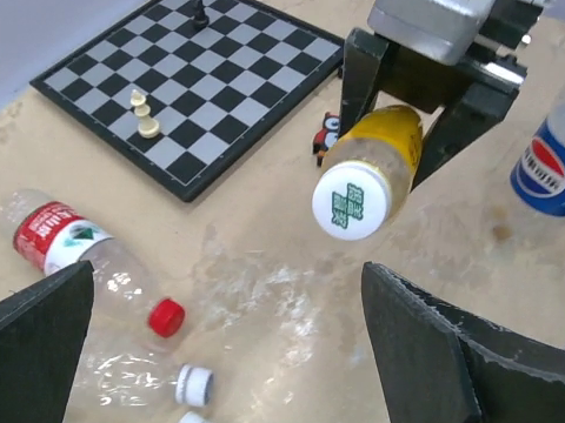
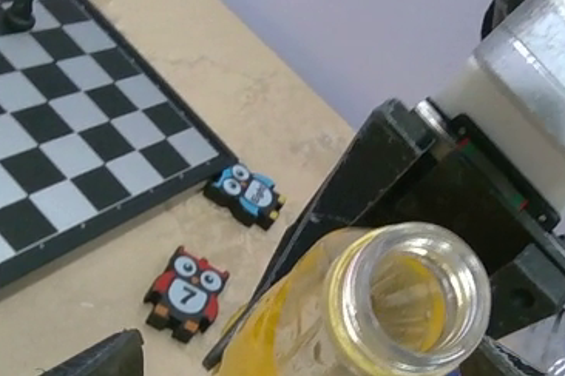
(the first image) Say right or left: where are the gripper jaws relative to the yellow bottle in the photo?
left
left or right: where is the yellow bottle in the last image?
right
